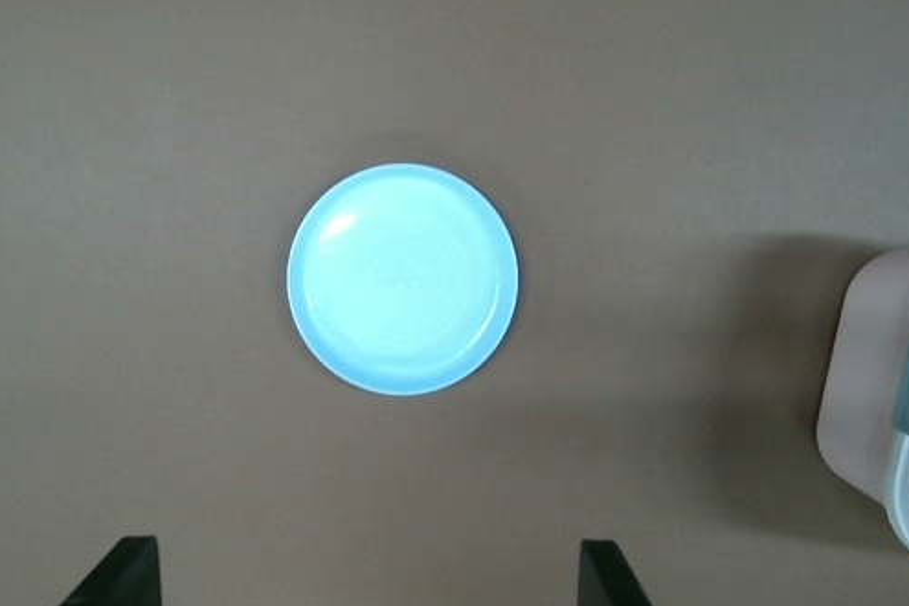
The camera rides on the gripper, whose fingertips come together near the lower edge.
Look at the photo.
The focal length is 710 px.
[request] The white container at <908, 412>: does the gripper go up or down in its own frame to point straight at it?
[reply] down
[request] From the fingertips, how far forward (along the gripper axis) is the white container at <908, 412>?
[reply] about 28.5 centimeters
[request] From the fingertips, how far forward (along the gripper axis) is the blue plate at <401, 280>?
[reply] about 42.9 centimeters
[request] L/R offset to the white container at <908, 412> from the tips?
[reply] 32.5 centimeters to the right
